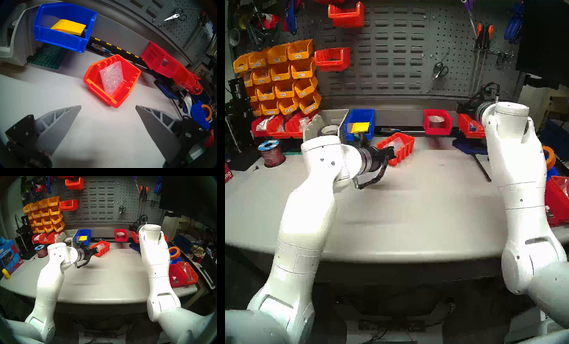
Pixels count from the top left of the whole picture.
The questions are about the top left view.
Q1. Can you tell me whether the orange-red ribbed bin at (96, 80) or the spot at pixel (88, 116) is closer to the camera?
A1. The spot at pixel (88, 116)

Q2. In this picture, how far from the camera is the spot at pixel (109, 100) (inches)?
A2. 7.3in

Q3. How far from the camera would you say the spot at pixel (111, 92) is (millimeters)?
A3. 231mm

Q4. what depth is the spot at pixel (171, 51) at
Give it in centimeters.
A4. 52.1cm

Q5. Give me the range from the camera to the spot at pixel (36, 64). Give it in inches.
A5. 7.8in

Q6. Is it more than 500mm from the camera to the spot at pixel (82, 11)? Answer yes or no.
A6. No

